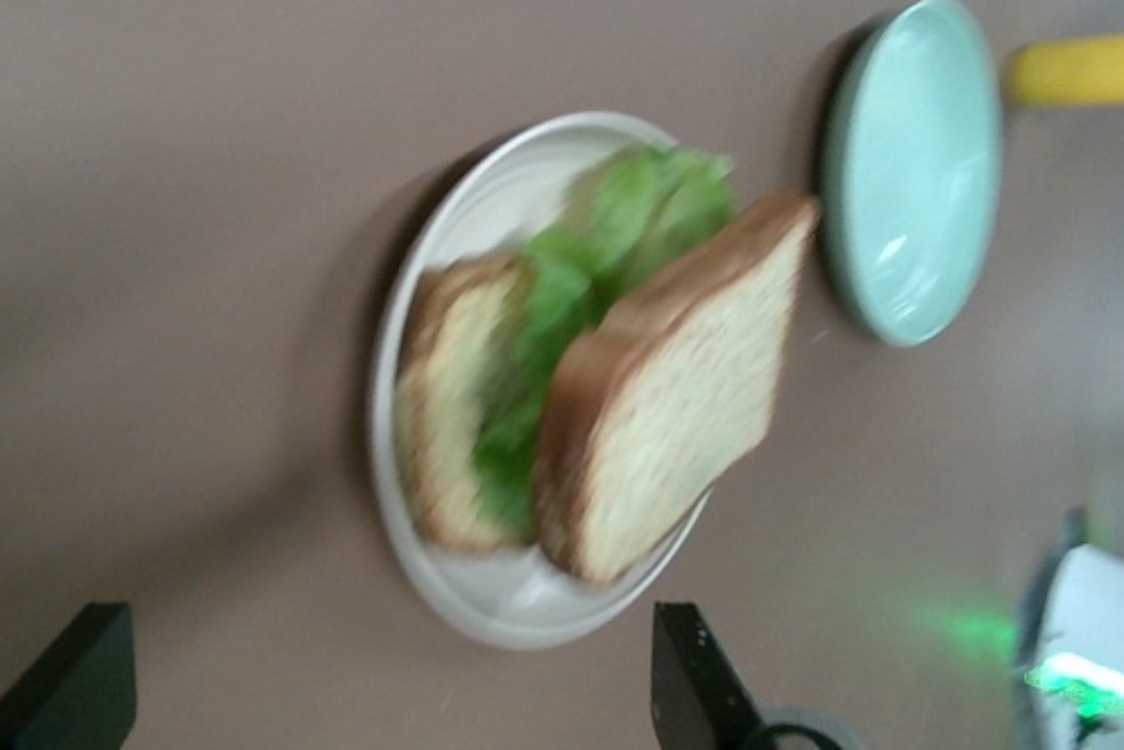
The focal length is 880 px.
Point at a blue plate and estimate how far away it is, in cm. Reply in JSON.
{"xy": [914, 121], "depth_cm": 53.5}
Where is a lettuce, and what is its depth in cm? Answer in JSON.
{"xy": [653, 200], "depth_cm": 33.9}
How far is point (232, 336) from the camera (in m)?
0.266
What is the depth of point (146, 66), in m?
0.242
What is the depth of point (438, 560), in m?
0.308
